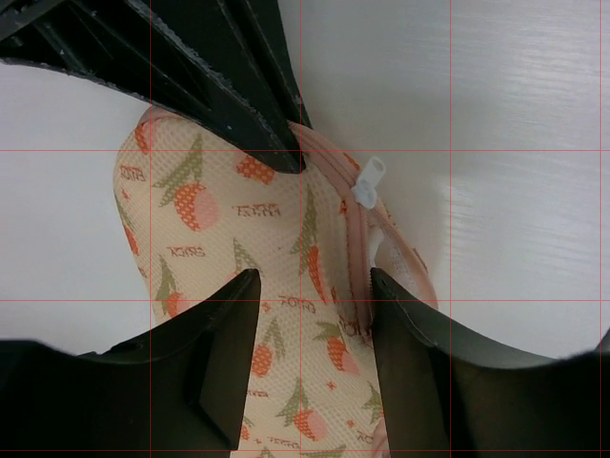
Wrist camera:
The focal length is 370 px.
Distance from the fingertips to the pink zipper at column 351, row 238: 1 inch.
